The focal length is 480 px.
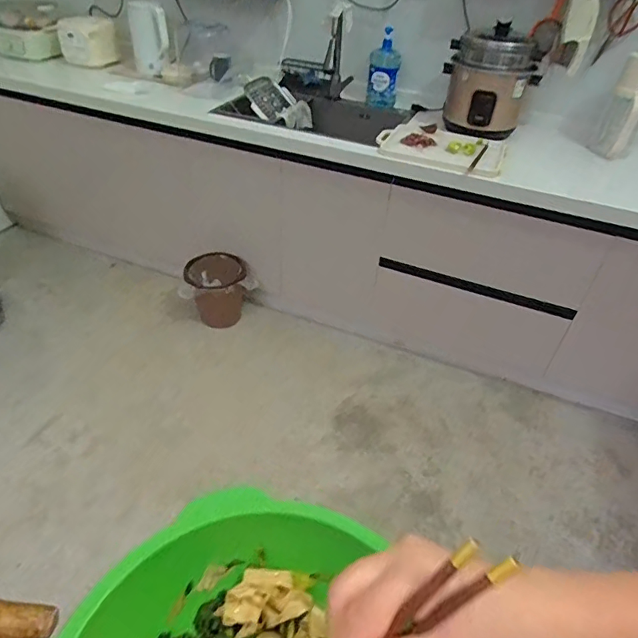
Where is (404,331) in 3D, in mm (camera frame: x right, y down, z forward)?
(331, 50, 1850)

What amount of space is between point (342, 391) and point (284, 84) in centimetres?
119.2

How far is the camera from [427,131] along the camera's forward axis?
5.012 feet

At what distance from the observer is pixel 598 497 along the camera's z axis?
1459 mm

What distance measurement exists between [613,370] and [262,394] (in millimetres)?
1226

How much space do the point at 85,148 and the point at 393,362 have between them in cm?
147.4

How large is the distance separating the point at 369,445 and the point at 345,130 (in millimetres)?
1177

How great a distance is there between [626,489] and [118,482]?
154.7cm

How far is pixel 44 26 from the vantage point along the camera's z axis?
6.167 ft

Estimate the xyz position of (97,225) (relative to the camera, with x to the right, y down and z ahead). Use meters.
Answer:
(-0.983, -0.415, 2.121)

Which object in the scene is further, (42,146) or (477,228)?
(42,146)

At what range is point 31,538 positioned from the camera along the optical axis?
4.047 ft

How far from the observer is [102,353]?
1.735 m

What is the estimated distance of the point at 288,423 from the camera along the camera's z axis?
1.617m

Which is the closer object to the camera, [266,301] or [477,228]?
[477,228]

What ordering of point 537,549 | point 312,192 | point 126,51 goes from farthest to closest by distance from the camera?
point 126,51
point 312,192
point 537,549

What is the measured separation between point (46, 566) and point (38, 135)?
1.582 m

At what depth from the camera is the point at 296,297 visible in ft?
6.298

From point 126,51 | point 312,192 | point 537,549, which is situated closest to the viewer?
point 537,549

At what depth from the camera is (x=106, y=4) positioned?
2030 millimetres

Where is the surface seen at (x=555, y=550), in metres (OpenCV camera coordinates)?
(0.654, 0.641, 1.323)

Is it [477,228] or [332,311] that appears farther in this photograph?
[332,311]

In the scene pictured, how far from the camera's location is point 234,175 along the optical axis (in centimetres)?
167.6
